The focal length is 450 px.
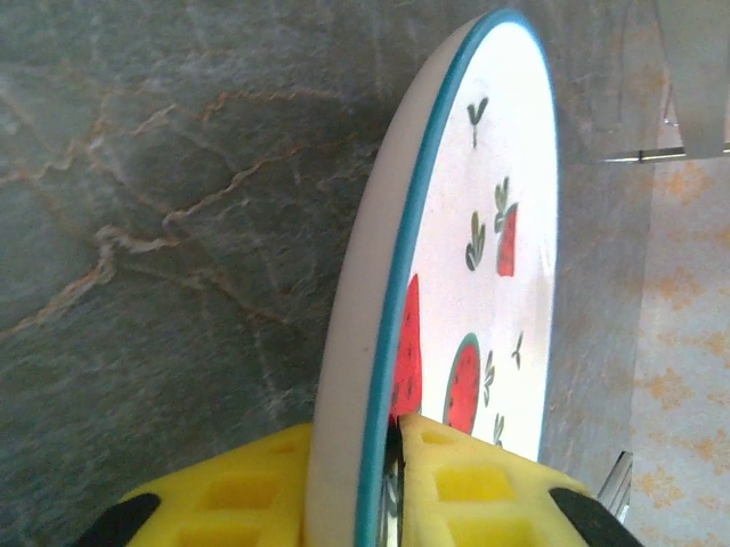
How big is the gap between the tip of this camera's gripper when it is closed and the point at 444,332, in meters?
0.058

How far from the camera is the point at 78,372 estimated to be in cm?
7.4

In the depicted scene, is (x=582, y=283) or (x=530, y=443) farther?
(x=582, y=283)

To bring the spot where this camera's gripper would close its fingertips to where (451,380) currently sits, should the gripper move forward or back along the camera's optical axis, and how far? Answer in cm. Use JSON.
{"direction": "forward", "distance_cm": 5.6}

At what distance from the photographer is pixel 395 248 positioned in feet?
0.200

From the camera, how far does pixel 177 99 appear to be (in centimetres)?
8.3

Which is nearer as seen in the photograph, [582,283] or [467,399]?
[467,399]

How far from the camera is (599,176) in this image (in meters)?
0.345

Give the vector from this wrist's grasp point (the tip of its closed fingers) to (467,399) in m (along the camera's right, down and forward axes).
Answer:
(0.038, 0.011, 0.069)

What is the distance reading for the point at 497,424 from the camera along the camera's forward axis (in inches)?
7.54

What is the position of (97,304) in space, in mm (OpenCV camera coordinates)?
(-44, 5, 75)

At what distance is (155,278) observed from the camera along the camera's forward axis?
0.083m

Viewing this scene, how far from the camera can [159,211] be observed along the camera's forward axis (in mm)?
82

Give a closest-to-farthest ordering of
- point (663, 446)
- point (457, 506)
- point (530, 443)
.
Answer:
1. point (457, 506)
2. point (530, 443)
3. point (663, 446)

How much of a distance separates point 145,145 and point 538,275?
0.175 meters

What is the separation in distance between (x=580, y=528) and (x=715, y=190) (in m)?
0.706

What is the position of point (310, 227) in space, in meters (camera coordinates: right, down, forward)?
(-0.012, -0.012, 0.112)

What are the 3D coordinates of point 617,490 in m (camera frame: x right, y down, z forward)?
(0.328, 0.275, 0.565)

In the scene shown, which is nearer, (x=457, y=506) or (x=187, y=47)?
(x=457, y=506)

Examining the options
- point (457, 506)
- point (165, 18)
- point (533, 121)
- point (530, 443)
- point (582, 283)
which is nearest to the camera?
point (457, 506)

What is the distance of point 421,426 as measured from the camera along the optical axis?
0.085 m

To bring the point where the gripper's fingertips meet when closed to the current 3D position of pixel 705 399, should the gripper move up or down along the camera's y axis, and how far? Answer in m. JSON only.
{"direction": "down", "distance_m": 0.134}

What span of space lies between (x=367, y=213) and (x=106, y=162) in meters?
0.046

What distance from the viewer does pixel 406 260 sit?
0.061 meters

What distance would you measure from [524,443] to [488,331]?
0.081 m

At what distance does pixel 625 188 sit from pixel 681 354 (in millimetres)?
323

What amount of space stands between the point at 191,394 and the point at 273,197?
0.046 m
